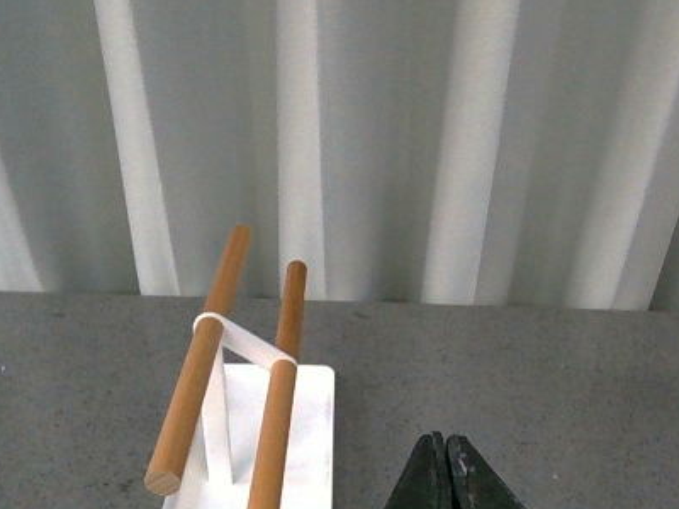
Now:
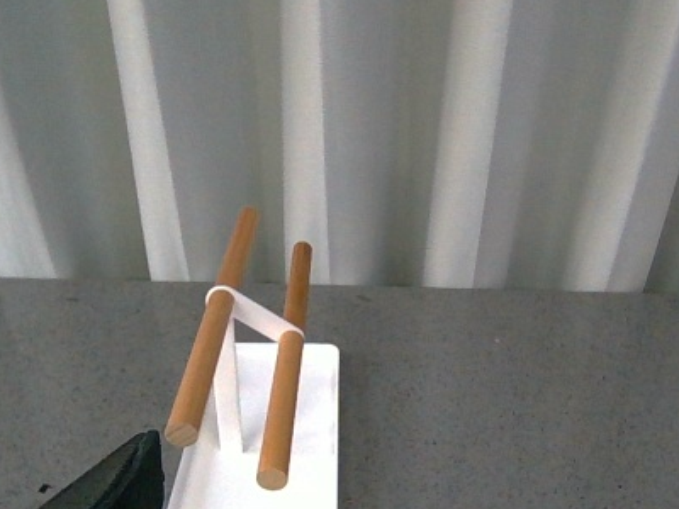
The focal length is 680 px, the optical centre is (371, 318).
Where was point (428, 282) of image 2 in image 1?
[428, 298]
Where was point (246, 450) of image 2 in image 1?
[236, 481]
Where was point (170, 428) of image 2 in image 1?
[151, 475]
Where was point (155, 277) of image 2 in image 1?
[144, 291]
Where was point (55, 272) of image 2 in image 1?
[40, 285]
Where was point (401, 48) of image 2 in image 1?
[401, 57]
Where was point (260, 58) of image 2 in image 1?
[255, 66]
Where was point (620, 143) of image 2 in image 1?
[627, 157]
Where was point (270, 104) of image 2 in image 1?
[265, 114]
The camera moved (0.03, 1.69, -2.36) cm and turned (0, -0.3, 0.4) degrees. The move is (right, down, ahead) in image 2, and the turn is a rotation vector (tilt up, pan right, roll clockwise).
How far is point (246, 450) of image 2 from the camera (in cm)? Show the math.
In image 1: (236, 481)
Lens distortion: small
With the camera's turn undone = (236, 481) rotated by (0, 0.3, -0.4) degrees = (241, 482)
Parallax in y = 482 - 450 = 32 px
Pixels from centre = 482 - 318 = 164 px
Depth = (focal length * move down - pixels from centre * move ahead) / parallax = (680 * 1.69 - 164 * (-2.36)) / 32 = (1149.2 - (-387.04)) / 32 = 1536.24 / 32 = 48.0 cm
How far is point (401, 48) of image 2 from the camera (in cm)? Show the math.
In image 1: (401, 57)
Lens distortion: small
With the camera's turn undone = (401, 57) rotated by (0, 0.3, -0.4) degrees = (403, 57)
Parallax in y = 57 - 48 = 9 px, too small to triangulate
Depth: about 59.9 cm
